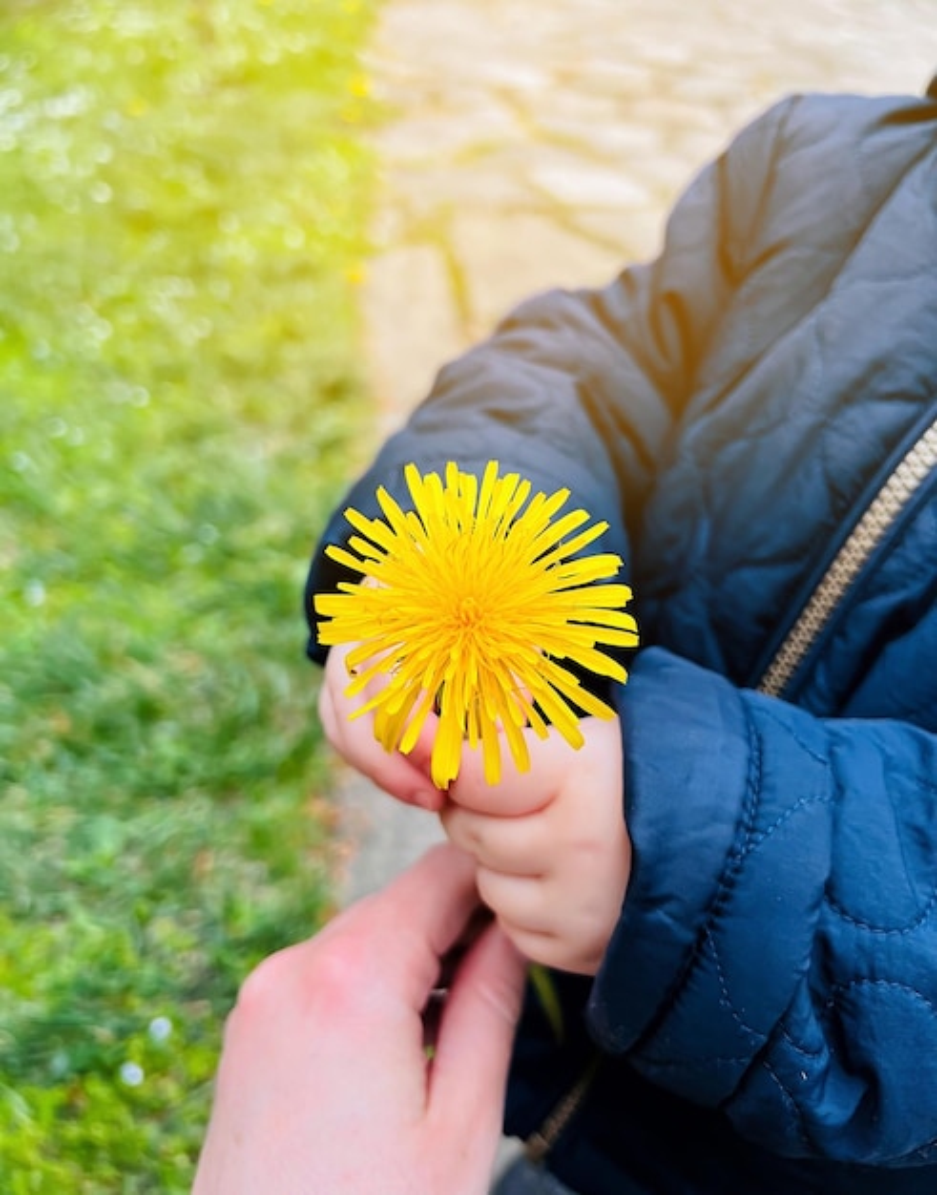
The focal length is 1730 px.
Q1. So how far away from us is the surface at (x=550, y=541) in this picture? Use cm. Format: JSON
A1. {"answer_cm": 24}

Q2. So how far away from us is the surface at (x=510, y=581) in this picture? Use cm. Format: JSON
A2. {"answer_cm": 24}

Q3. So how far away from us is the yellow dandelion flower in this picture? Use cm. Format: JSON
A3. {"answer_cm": 24}

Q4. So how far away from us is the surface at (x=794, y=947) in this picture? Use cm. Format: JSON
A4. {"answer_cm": 29}

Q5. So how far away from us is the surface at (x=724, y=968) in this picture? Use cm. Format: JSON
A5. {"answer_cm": 29}

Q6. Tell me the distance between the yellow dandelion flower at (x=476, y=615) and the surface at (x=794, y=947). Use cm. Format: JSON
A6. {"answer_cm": 9}

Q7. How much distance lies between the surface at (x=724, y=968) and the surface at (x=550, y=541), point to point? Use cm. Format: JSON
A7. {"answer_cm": 9}

